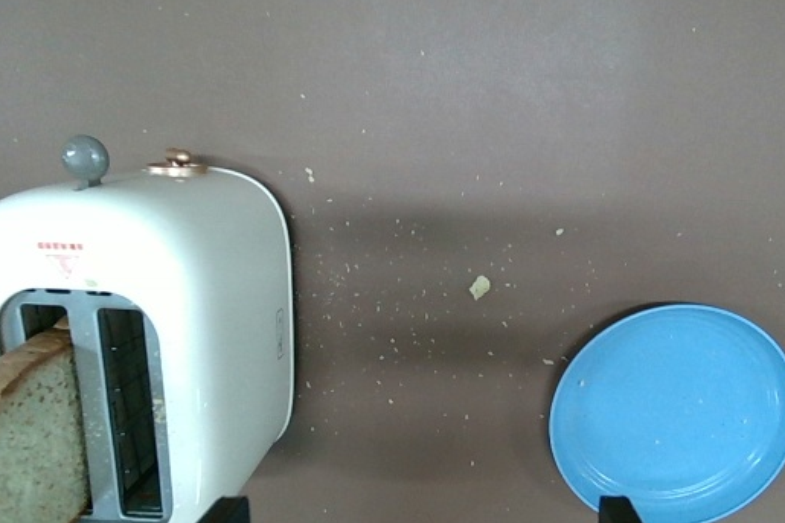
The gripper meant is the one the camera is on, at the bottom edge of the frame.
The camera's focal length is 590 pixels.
TCP correction for the toaster: 146 mm left, then 61 mm up
fingertip-to-slice lateral offset: 210 mm left
remaining stroke from the fingertips to the blue plate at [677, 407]: 315 mm
the toaster offset from fingertips along pointing direction: 145 mm
the blue plate lateral side relative to the gripper: right
